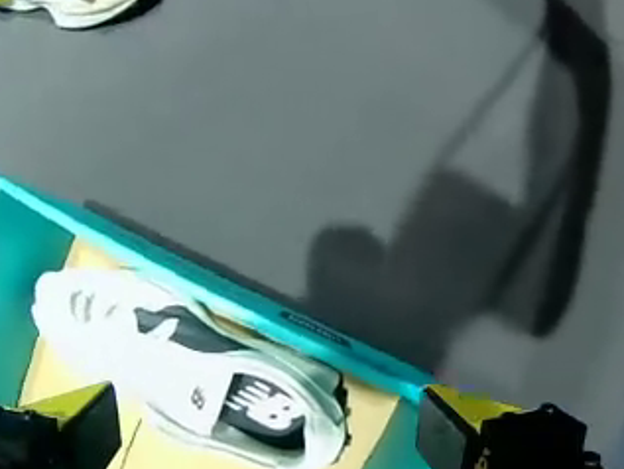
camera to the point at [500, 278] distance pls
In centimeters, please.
37.2 cm
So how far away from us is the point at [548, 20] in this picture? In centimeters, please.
40.6 cm
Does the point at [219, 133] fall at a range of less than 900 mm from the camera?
Yes
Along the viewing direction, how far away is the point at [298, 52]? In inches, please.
15.9 in
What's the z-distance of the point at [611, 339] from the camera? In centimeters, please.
36.1 cm
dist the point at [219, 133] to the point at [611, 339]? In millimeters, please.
473 mm
